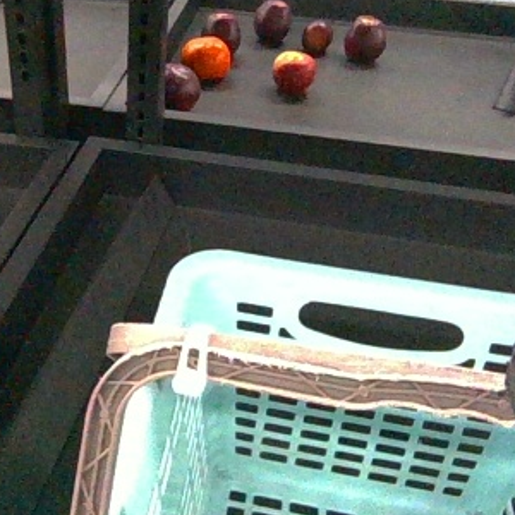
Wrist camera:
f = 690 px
**Question:** width check, the orange fruit at column 206, row 54 vs 0.1 feet: is it wider
Reply YES or NO.
**Answer:** YES.

**Question:** Find the real distance, not the image one, between the basket at column 244, row 486 and the orange fruit at column 206, row 54. Report lengths in feet. Round it.
**Answer:** About 3 feet.

